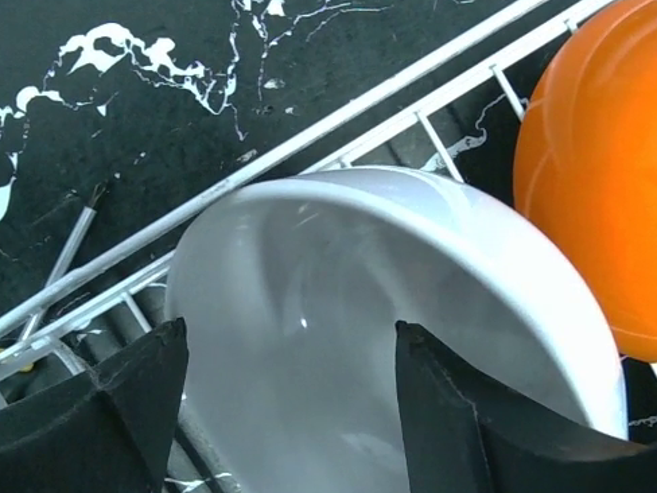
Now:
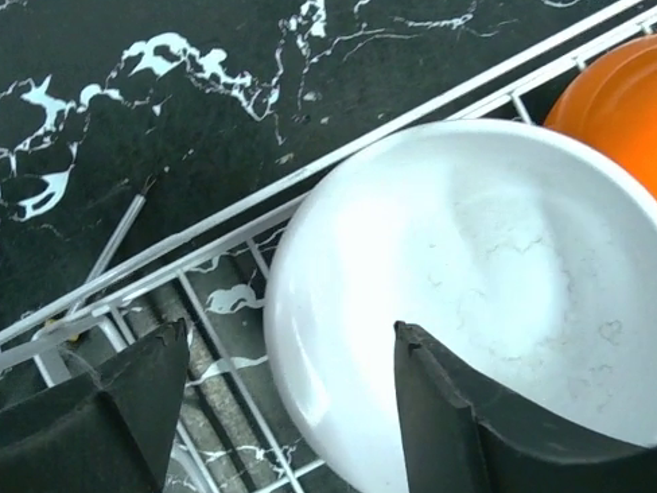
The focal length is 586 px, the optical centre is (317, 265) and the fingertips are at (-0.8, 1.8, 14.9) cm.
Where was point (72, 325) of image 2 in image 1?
[20, 355]
